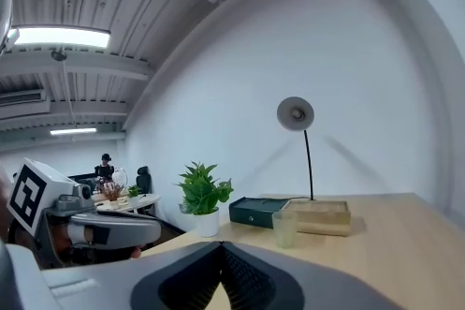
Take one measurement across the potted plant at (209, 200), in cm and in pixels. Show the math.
Physical size: about 25.3 cm
Edges: (198, 163), (218, 227)
Size in the image = sqrt((218 - 198)^2 + (227 - 163)^2) = 67 px
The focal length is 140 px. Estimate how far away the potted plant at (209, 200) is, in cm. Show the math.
Distance from the camera = focal length * physical size / size in the image = 140 * 25.3 / 67 = 52.9 cm
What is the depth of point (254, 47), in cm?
83.9
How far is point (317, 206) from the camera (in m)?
0.414
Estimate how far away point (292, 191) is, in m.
0.871
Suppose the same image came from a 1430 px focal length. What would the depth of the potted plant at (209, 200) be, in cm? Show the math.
Distance from the camera = focal length * physical size / size in the image = 1430 * 25.3 / 67 = 540.0 cm
